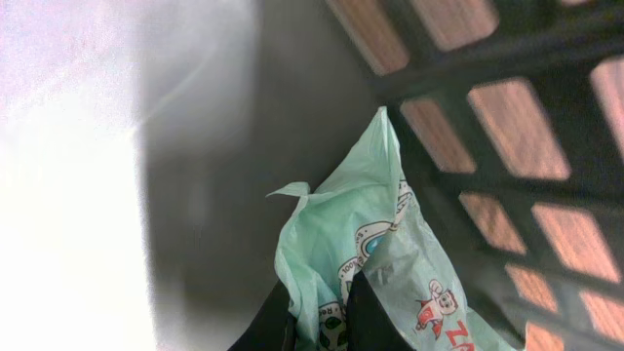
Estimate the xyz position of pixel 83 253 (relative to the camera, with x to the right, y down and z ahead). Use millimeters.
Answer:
(-65, 22, 89)

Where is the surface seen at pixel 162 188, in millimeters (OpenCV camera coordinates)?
(-44, 4, 91)

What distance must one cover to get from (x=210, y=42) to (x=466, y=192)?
0.09 m

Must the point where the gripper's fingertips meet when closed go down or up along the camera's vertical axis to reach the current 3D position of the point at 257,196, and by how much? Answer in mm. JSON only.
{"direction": "up", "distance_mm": 27}

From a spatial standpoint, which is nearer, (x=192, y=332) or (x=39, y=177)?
(x=39, y=177)

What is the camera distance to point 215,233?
9.8cm

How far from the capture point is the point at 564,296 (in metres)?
0.10

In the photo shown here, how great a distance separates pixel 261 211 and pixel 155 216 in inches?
1.22

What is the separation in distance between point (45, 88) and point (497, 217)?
12.7cm

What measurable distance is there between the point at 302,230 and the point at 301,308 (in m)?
0.02

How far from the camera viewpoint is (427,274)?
0.280 ft

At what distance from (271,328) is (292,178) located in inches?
1.87

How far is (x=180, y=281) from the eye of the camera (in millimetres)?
98

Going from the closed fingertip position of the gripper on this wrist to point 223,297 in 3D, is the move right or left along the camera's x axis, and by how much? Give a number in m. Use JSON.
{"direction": "left", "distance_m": 0.029}

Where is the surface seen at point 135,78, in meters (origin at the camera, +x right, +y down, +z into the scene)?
(-0.048, -0.026, 0.084)

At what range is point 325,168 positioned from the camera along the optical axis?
102mm

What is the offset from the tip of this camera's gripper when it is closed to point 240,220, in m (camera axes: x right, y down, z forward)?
(-0.022, -0.020, 0.004)

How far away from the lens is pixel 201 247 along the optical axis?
98 mm

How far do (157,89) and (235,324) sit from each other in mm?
78

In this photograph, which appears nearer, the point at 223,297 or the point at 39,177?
the point at 39,177

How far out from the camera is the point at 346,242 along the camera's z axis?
7.4cm

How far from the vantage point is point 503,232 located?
3.73 inches

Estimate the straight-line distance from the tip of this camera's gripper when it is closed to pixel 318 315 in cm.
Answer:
2.5

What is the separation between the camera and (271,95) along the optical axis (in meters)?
0.09
